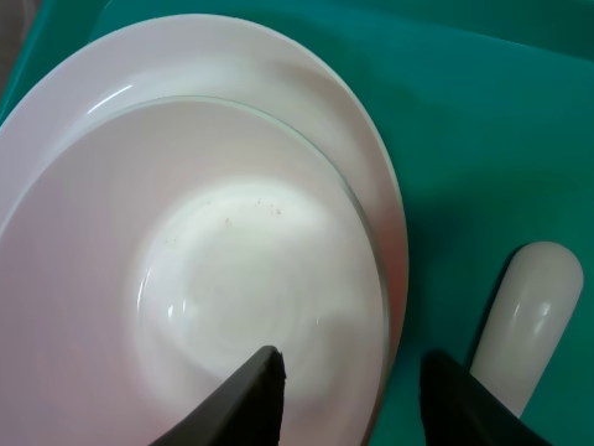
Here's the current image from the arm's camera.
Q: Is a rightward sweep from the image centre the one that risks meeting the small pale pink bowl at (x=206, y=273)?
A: no
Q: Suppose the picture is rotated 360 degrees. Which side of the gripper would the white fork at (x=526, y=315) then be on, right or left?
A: right
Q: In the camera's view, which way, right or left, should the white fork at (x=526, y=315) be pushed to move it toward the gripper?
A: left
